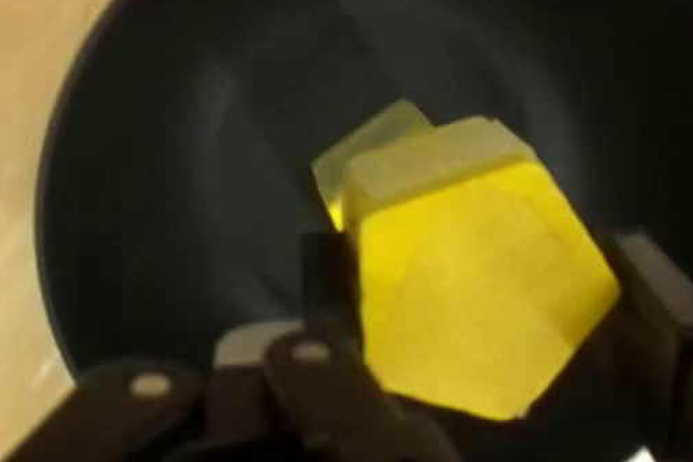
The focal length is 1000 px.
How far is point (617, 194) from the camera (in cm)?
27.7
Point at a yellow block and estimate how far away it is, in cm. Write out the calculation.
Position in the image: (488, 291)
Endpoints: (361, 309), (589, 236)
Apparent size = sqrt((589 - 361)^2 + (309 - 236)^2) = 239 px
Real size: about 3.6 cm
Depth = focal length * real size / apparent size = 1000 * 3.6 / 239 = 15.1 cm
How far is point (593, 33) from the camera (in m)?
0.260
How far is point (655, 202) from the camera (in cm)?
26.8
